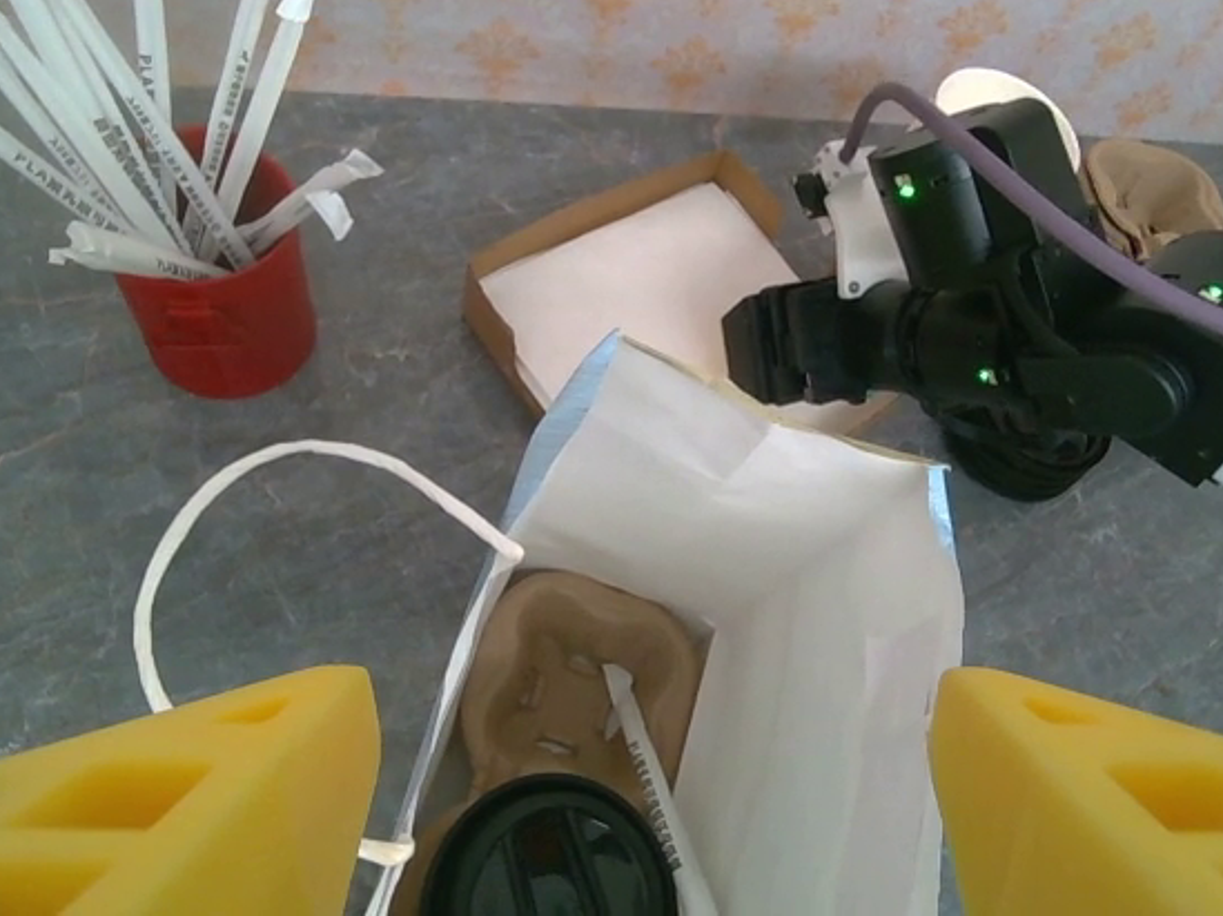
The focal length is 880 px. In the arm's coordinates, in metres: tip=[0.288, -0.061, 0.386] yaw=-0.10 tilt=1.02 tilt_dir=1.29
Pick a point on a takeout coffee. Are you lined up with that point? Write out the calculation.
Takeout coffee: pixel (537, 863)
Where the gripper would land if lowered vertically: (468, 842)
Error right in the image ≈ 0.024 m
Error up in the image ≈ -0.007 m
Image right, in the arm's axes = (cos(yaw), sin(yaw)) = (cos(-0.10), sin(-0.10)) = (0.995, -0.100)
Image up, in the arm's axes = (-sin(yaw), cos(yaw)) = (0.100, 0.995)
Move = error right * image right + error up * image up = 0.024 * (0.995, -0.100) + (-0.007) * (0.100, 0.995) = (0.023, -0.009) m
New position = tip + move = (0.288, -0.061) + (0.023, -0.009) = (0.311, -0.070) m
Distance to move = sqrt(0.023^2 + (-0.009)^2) = 0.025 m
Lined up (within 0.02 m)? 0.025 >= 0.02, so no
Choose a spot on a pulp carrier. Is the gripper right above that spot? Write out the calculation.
Pulp carrier: pixel (566, 660)
Where the gripper would land if lowered vertically: (468, 842)
Error right in the image ≈ 0.053 m
Error up in the image ≈ 0.094 m
Image right, in the arm's axes = (cos(yaw), sin(yaw)) = (cos(-0.10), sin(-0.10)) = (0.995, -0.100)
Image up, in the arm's axes = (-sin(yaw), cos(yaw)) = (0.100, 0.995)
Move = error right * image right + error up * image up = 0.053 * (0.995, -0.100) + 0.094 * (0.100, 0.995) = (0.062, 0.088) m
New position = tip + move = (0.288, -0.061) + (0.062, 0.088) = (0.350, 0.027) m
Distance to move = sqrt(0.062^2 + 0.088^2) = 0.108 m
Lined up (within 0.02 m)? 0.108 >= 0.02, so no
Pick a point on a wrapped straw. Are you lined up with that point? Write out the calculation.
Wrapped straw: pixel (636, 747)
Where the gripper would land if lowered vertically: (468, 842)
Error right in the image ≈ 0.087 m
Error up in the image ≈ 0.049 m
Image right, in the arm's axes = (cos(yaw), sin(yaw)) = (cos(-0.10), sin(-0.10)) = (0.995, -0.100)
Image up, in the arm's axes = (-sin(yaw), cos(yaw)) = (0.100, 0.995)
Move = error right * image right + error up * image up = 0.087 * (0.995, -0.100) + 0.049 * (0.100, 0.995) = (0.091, 0.040) m
New position = tip + move = (0.288, -0.061) + (0.091, 0.040) = (0.379, -0.021) m
Distance to move = sqrt(0.091^2 + 0.040^2) = 0.099 m
Lined up (within 0.02 m)? 0.099 >= 0.02, so no
